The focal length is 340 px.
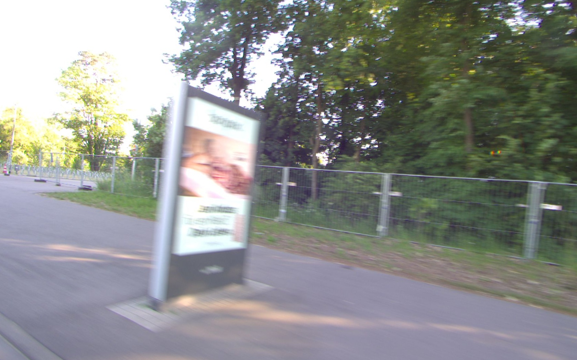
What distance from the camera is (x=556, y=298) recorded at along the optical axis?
522 centimetres

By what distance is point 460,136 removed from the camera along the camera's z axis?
1090cm

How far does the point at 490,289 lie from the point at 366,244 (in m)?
3.39

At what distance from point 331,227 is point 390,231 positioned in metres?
2.00

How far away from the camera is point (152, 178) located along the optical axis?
16.8 metres

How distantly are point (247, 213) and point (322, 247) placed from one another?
379 centimetres

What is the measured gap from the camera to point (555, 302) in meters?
5.14

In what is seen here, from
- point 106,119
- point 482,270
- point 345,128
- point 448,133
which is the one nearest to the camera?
point 482,270

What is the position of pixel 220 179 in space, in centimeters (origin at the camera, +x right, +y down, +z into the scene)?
(-85, -1, 426)

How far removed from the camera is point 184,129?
3.72 metres

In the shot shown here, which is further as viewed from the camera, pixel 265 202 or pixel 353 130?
pixel 353 130

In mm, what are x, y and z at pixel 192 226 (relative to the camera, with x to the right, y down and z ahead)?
(-1110, 520, 3907)

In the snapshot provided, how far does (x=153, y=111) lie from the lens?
17.9m

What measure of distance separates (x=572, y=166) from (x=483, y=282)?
5853mm

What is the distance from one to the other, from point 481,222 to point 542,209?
1.88 meters

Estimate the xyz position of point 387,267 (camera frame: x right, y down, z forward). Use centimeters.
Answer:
(193, 166, 654)

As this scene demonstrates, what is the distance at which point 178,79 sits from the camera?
374cm

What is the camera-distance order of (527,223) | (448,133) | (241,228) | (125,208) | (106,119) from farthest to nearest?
(106,119) > (125,208) > (448,133) > (527,223) > (241,228)

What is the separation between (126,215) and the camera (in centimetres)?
1050

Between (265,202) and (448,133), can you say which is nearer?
(448,133)

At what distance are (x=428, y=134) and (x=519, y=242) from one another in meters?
4.43

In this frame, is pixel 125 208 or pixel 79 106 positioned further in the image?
pixel 79 106

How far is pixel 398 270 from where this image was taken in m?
6.46
